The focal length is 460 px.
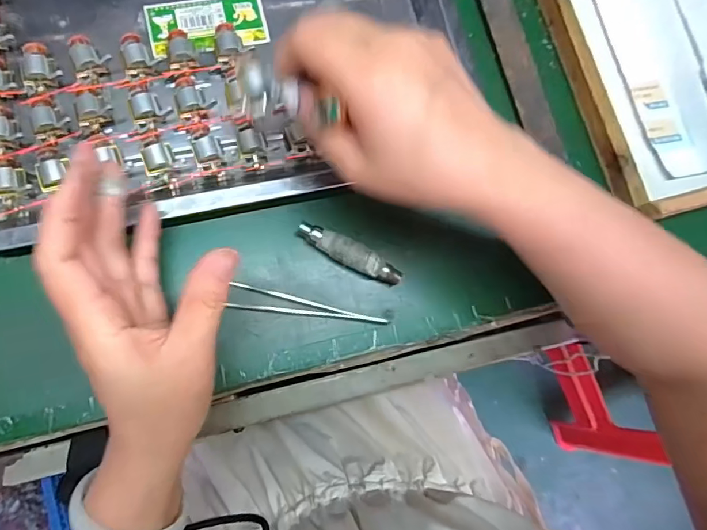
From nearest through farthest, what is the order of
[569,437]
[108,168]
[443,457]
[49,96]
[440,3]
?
1. [108,168]
2. [49,96]
3. [440,3]
4. [443,457]
5. [569,437]

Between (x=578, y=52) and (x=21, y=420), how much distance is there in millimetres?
438

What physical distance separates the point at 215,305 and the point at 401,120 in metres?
0.114

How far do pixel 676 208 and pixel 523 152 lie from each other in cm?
16.5

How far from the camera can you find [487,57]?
34.9cm

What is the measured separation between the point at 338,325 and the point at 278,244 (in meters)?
0.065

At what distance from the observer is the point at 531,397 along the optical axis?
112.9 centimetres

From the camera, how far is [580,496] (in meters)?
1.112

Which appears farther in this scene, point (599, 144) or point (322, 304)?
point (599, 144)

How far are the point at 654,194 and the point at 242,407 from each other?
334mm

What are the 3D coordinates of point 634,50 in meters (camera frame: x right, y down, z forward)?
(0.213, -0.165, 0.378)

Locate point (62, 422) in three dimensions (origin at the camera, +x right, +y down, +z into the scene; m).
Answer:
(-0.170, 0.092, 0.253)

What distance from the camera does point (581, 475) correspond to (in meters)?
1.101

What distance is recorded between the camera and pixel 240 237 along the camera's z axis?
286 millimetres

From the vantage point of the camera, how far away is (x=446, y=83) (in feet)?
0.663

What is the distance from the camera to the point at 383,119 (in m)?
0.195

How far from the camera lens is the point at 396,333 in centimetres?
30.4

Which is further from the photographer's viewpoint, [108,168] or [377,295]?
[377,295]

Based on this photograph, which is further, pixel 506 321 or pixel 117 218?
pixel 506 321

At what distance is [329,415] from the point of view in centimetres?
47.3

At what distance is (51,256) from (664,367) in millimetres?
304

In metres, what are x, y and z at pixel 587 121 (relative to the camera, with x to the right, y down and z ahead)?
(0.166, -0.104, 0.353)

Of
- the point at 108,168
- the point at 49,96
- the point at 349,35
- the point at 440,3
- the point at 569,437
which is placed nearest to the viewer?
the point at 349,35
